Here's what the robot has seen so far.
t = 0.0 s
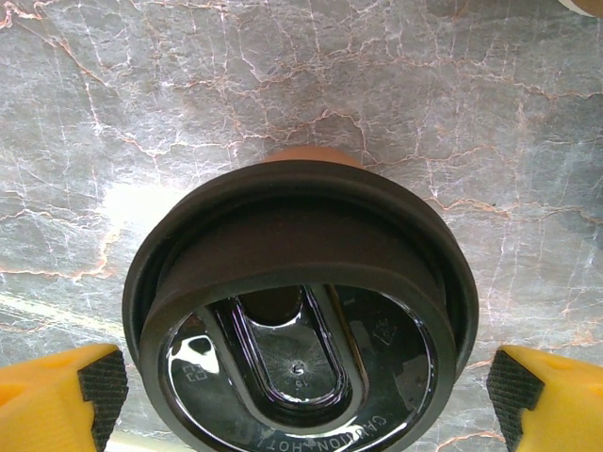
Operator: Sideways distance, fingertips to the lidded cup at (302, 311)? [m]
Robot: Left 0.001 m
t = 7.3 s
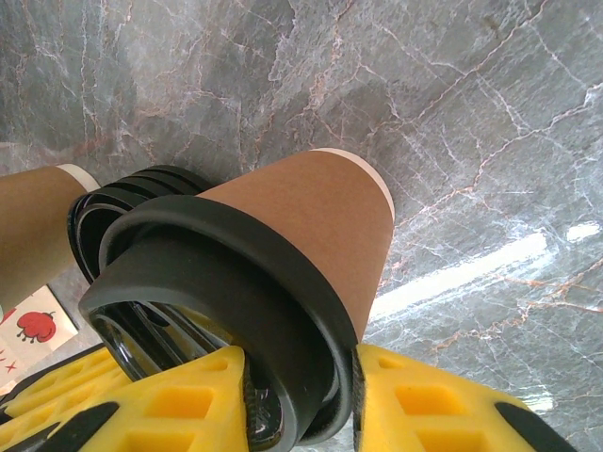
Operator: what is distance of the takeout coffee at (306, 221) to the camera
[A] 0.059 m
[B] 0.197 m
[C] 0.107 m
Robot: C
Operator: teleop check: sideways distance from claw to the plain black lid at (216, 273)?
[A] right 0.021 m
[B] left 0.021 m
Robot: B
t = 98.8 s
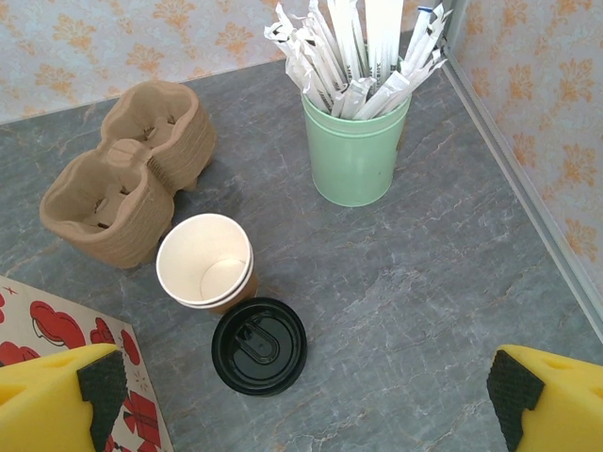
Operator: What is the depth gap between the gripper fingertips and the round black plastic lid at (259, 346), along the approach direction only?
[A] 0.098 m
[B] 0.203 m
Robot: B
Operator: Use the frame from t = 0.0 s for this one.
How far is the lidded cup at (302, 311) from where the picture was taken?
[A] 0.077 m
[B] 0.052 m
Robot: A
